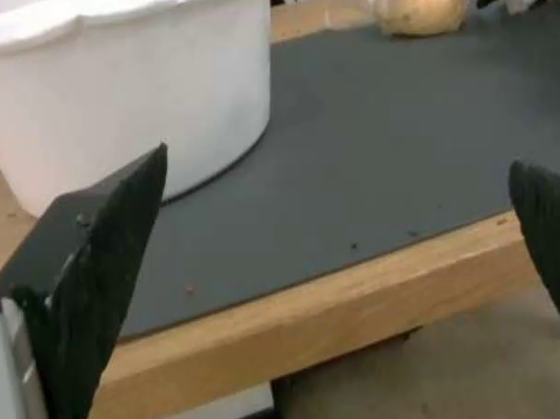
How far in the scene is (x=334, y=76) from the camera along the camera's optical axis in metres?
0.411

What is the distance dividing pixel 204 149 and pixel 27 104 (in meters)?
0.097

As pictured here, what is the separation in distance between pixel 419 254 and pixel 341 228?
42 millimetres

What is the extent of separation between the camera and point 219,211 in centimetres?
26.6

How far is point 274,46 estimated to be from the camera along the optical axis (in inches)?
21.22

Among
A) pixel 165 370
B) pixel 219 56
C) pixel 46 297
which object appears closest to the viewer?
pixel 46 297

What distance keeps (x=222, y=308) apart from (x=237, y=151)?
0.372ft

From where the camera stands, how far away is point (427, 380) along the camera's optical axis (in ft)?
3.806

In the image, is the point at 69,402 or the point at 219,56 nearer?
the point at 69,402

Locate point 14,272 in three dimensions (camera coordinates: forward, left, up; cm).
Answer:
(8.4, 4.9, -0.9)

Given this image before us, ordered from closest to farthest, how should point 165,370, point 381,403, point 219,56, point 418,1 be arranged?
point 165,370
point 219,56
point 418,1
point 381,403

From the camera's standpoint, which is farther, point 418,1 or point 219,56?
point 418,1

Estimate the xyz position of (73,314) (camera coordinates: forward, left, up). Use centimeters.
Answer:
(8.6, 3.9, -1.5)

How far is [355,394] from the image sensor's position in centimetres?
117.2

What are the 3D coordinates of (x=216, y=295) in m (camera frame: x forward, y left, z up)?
(0.211, 0.029, -0.030)

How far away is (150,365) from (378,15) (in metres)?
0.382

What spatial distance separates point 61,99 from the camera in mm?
238

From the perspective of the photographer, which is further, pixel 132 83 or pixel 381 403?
pixel 381 403

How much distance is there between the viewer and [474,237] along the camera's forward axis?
0.208 meters

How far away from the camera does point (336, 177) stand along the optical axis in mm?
269

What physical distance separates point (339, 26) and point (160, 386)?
440 millimetres

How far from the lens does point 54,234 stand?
3.63 inches
